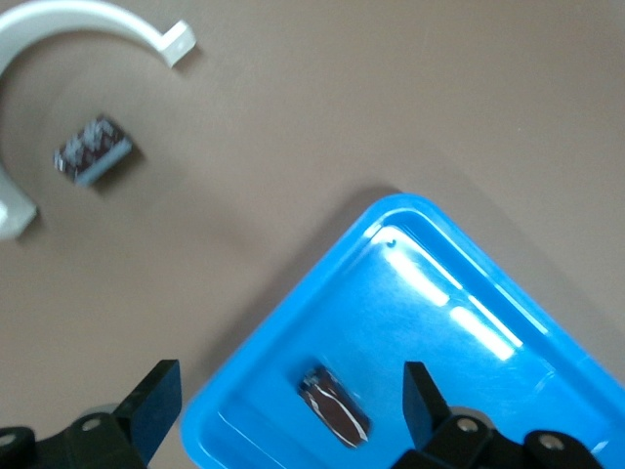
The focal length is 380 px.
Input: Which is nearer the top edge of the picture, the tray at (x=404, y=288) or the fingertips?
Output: The tray at (x=404, y=288) is nearer the top of the picture than the fingertips.
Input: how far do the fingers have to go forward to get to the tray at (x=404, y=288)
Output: 0.147 m.
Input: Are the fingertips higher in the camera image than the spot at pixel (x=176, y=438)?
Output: Yes.
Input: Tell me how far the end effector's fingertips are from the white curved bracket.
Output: roughly 0.290 m
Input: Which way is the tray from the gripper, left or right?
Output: Right for the tray.
